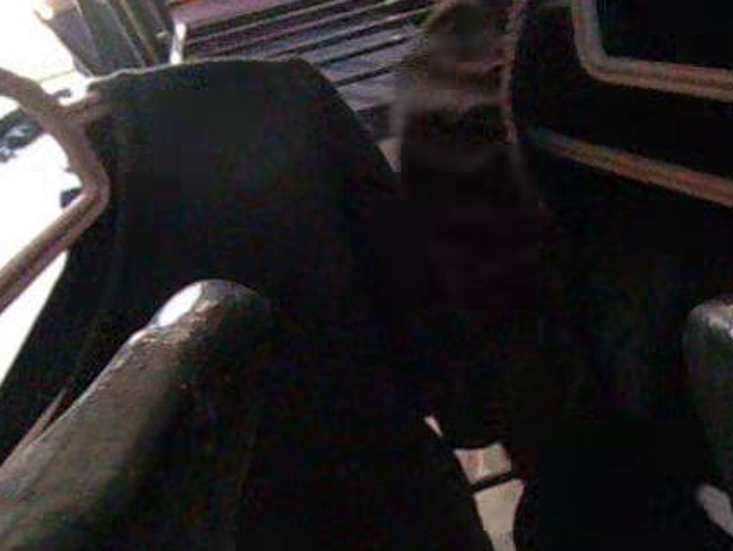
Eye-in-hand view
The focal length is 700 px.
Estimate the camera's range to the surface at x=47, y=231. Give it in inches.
8.0 inches from the camera.
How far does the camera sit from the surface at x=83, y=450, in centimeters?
Approximately 6.4 centimeters.
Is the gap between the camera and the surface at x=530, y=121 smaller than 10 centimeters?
No.
